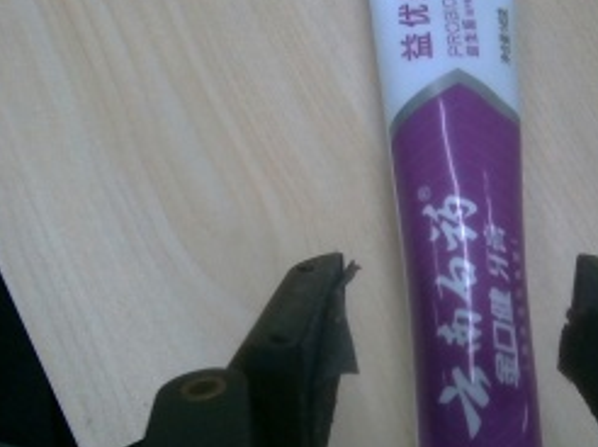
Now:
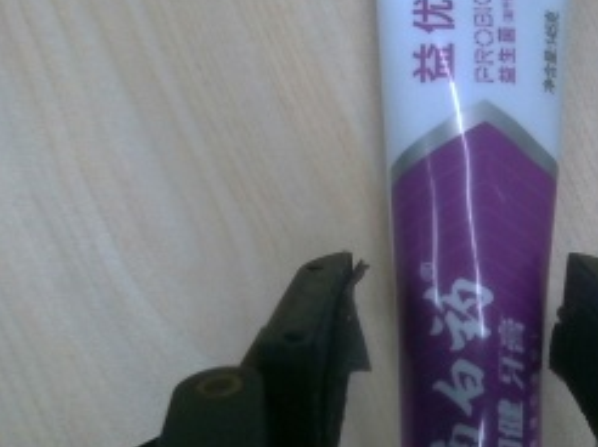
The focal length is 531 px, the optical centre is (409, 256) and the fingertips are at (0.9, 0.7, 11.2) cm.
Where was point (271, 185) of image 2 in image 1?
[294, 162]
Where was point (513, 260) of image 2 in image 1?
[491, 181]
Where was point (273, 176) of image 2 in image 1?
[296, 154]
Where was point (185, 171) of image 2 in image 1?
[227, 157]
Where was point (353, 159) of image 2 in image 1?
[359, 136]
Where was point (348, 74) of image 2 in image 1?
[352, 73]
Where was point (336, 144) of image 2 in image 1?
[345, 125]
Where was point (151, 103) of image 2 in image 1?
[199, 106]
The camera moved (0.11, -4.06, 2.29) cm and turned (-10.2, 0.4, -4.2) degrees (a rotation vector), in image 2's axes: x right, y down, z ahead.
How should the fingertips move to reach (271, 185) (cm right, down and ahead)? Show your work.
In image 1: (294, 162)
Lens distortion: small
With the camera's turn undone = (294, 162) rotated by (10.2, -0.4, 4.2) degrees = (295, 51)
Parallax in y = 51 - 185 = -134 px
Pixels from centre = 51 - 256 = -205 px
Depth = (focal length × move down - pixels from centre × move ahead) / parallax = (531 × (-4.06) - (-205) × 2.29) / (-134) = (-2155.86 - (-469.45)) / (-134) = -1686.41 / (-134) = 12.6 cm
Right of the camera = (x - centre x) × depth / focal length = (271 - 409) × 12.6 / 531 = -3.3 cm
Down from the camera = (y - centre y) × depth / focal length = (185 - 256) × 12.6 / 531 = -1.7 cm
From the fingertips = (right, down, depth) - fingertips = (-3.3, -1.7, 12.6) - (0.9, 0.7, 11.2) = (-4.2, -2.4, 1.4) cm
Between the fingers? no
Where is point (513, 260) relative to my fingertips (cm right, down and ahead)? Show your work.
In image 1: (491, 181)
Lens distortion: small
With the camera's turn undone = (491, 181) rotated by (10.2, -0.4, 4.2) degrees = (500, 88)
Parallax in y = 88 - 260 = -172 px
Pixels from centre = 88 - 256 = -168 px
Depth = (focal length × move down - pixels from centre × move ahead) / parallax = (531 × (-4.06) - (-168) × 2.29) / (-172) = (-2155.86 - (-384.72)) / (-172) = -1771.14 / (-172) = 10.3 cm
Right of the camera = (x - centre x) × depth / focal length = (513 - 409) × 10.3 / 531 = 2.0 cm
Down from the camera = (y - centre y) × depth / focal length = (260 - 256) × 10.3 / 531 = 0.1 cm
From the fingertips = (right, down, depth) - fingertips = (2.0, 0.1, 10.3) - (0.9, 0.7, 11.2) = (1.1, -0.6, -0.9) cm
Between the fingers? yes
